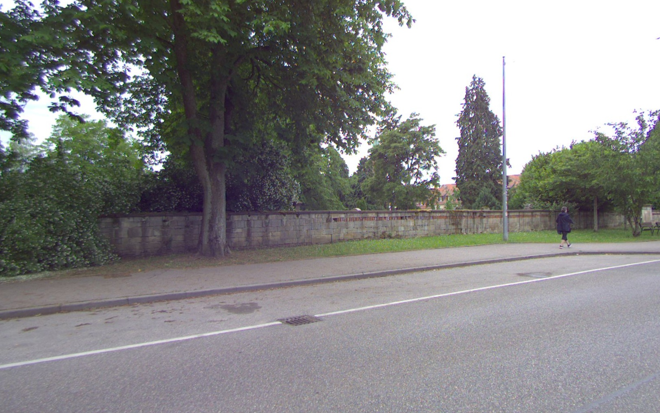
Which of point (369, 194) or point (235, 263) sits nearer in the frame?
point (235, 263)

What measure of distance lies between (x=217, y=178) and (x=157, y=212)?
2.55 m

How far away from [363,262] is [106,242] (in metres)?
7.43

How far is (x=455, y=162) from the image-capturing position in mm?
56803

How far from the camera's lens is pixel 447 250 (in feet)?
45.5

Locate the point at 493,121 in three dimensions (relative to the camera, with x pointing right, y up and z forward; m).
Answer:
(22.64, 11.28, 55.88)

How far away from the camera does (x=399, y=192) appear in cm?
5141

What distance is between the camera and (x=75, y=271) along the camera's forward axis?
922cm

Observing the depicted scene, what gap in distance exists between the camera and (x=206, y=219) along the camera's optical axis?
1218cm

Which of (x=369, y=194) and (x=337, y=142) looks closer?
(x=337, y=142)

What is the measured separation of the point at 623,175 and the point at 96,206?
2457 centimetres

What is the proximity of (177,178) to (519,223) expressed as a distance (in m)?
20.7

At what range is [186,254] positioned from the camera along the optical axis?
1208cm

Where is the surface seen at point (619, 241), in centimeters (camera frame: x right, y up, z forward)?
(1256, -146, 1775)

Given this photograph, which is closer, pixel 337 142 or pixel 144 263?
pixel 144 263

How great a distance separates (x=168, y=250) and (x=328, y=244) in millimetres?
5683

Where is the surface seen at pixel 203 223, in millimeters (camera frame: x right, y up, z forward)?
(-3871, -497, 12228)

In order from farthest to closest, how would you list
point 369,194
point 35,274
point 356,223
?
point 369,194 > point 356,223 > point 35,274

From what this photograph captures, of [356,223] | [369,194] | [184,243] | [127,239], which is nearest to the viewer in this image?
[127,239]

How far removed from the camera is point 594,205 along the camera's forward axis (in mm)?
31627

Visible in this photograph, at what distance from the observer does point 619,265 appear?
11.0m

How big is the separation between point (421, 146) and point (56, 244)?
48469 millimetres

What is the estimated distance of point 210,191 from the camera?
40.2ft
